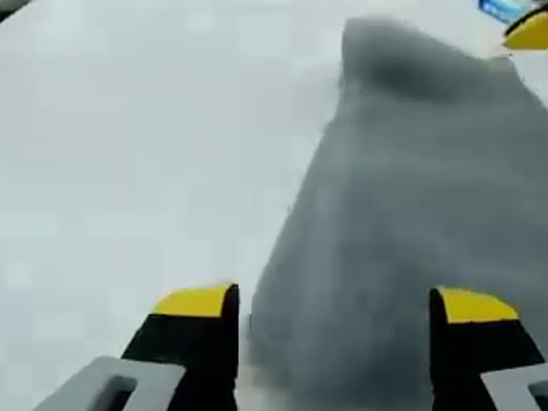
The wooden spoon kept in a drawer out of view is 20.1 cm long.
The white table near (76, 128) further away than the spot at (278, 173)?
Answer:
Yes.
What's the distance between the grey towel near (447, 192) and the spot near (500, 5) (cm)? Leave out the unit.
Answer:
49.8
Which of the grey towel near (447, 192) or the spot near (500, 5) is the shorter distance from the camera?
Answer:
grey towel
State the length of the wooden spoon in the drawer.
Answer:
The wooden spoon is 20.1 cm long.
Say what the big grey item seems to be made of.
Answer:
Soft fabric
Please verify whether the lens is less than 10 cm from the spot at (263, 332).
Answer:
No.
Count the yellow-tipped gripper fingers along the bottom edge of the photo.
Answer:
Two
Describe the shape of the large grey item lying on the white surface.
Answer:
Irregular, roughly four-sided
